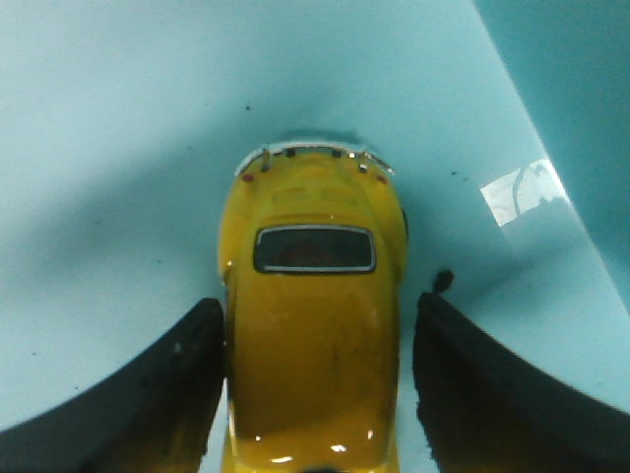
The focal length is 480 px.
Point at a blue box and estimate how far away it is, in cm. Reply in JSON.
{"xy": [117, 117], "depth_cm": 12.7}
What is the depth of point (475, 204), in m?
0.13
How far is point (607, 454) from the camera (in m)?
0.05
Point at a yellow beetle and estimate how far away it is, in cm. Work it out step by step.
Location: (312, 324)
Edges: (226, 307), (399, 307)
Size in pixels = 399 − 226 = 173 px
Physical size ≈ 3.7 cm
Distance = focal length × physical size ÷ size in pixels = 480 × 3.7 ÷ 173 = 10.3 cm
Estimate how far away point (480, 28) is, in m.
0.12
